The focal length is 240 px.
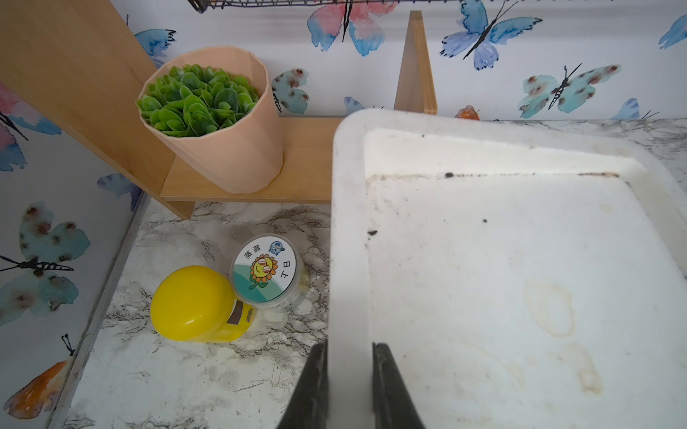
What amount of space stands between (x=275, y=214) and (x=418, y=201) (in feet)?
1.020

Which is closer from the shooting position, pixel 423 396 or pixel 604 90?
pixel 423 396

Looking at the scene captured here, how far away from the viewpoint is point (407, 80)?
0.864 ft

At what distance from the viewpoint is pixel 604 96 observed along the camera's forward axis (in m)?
0.459

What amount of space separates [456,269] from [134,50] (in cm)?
42.8

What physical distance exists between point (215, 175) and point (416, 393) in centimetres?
27.9

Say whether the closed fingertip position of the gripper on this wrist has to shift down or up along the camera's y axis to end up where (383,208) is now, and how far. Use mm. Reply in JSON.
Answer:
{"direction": "up", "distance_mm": 55}

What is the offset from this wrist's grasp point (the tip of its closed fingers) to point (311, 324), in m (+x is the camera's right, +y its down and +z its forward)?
(-0.048, 0.089, 0.240)

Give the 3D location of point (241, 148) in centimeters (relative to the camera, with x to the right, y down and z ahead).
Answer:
(-11.0, -6.7, 25.3)

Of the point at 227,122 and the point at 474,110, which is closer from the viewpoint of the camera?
the point at 227,122

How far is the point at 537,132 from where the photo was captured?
14.1 cm

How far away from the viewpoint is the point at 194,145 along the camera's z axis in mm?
228

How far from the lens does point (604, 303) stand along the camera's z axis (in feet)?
0.411

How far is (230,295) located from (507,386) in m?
0.261

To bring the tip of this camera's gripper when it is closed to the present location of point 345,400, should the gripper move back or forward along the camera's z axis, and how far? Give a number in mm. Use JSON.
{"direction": "back", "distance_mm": 23}

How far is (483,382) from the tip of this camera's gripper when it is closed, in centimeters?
6.3

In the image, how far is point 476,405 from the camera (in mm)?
101

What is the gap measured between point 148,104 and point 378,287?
0.276 meters

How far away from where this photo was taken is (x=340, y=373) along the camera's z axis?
0.247 feet

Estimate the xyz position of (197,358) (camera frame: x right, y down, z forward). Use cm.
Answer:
(-19.8, 17.6, 32.0)

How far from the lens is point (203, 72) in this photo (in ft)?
0.847

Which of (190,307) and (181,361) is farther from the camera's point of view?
(181,361)

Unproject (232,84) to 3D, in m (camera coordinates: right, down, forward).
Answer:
(-0.120, -0.132, 0.254)

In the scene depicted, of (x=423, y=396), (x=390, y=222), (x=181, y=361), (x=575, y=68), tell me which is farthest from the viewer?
(x=575, y=68)

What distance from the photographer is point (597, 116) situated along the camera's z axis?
1.623ft

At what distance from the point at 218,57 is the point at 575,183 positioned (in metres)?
0.353

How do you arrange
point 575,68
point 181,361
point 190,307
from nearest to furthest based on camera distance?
point 190,307 → point 181,361 → point 575,68
